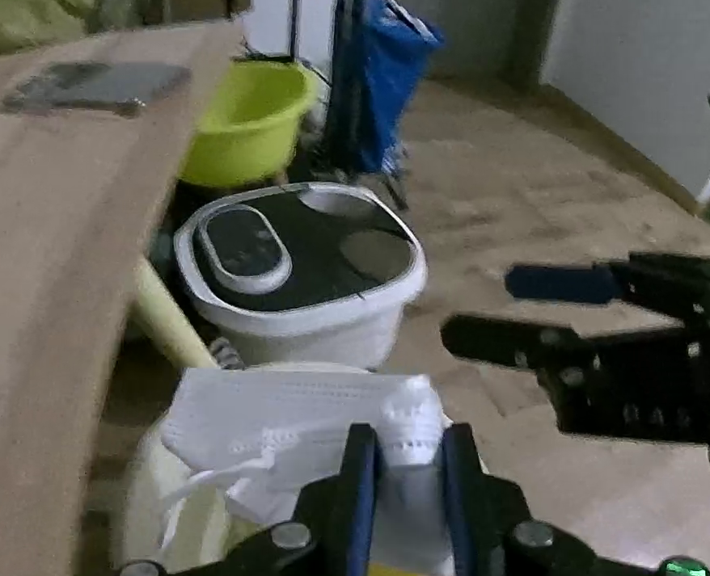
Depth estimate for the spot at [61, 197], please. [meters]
approx. 0.238 m
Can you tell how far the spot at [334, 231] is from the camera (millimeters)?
approx. 848 mm
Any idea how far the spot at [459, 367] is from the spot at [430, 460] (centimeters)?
approx. 99.4 cm
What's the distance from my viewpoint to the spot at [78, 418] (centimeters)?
approx. 15.3 cm
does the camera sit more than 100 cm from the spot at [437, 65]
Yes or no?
yes
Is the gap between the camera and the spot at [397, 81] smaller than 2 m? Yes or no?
yes
